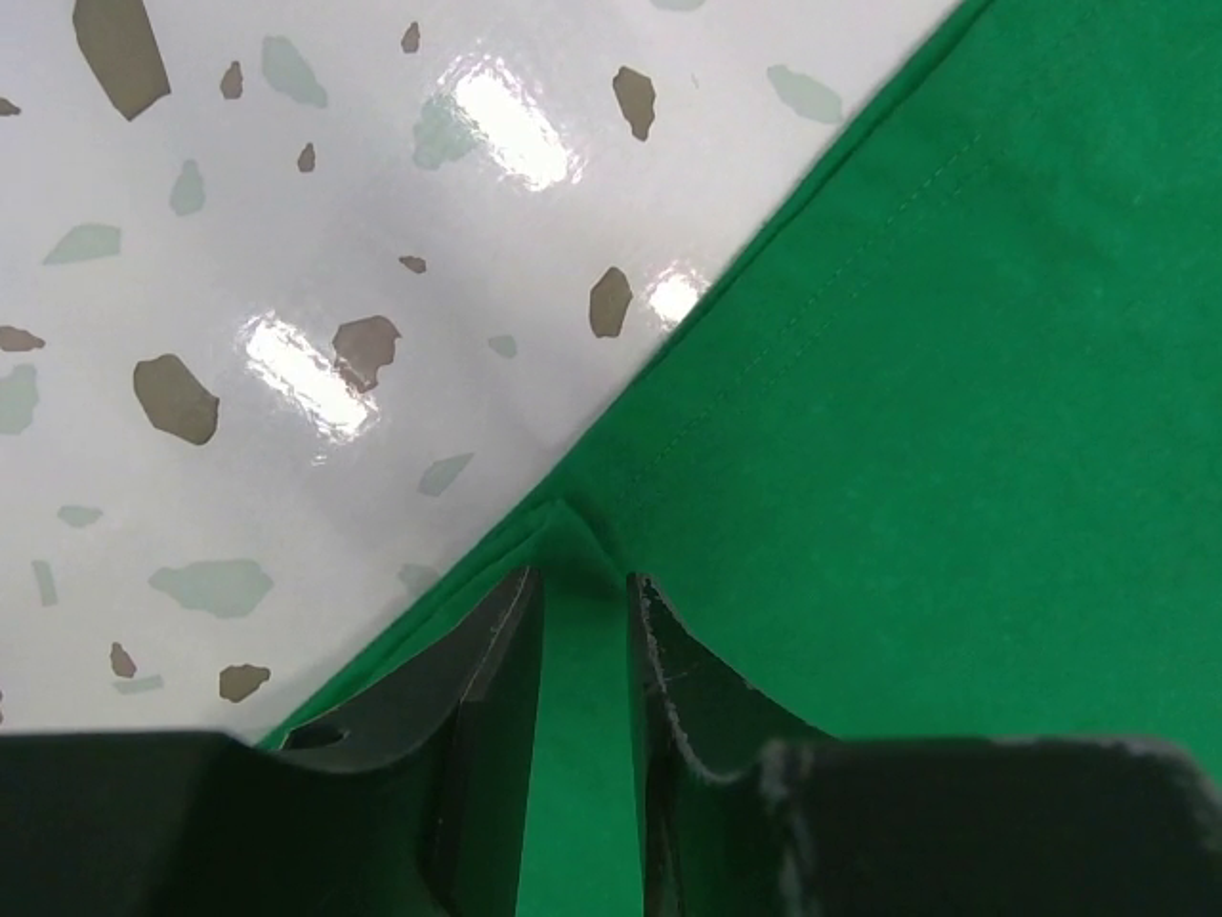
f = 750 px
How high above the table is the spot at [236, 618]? Its height is 0.0 cm.
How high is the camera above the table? It's 15.3 cm up.
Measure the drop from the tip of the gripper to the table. The tips are 1.7 cm up.
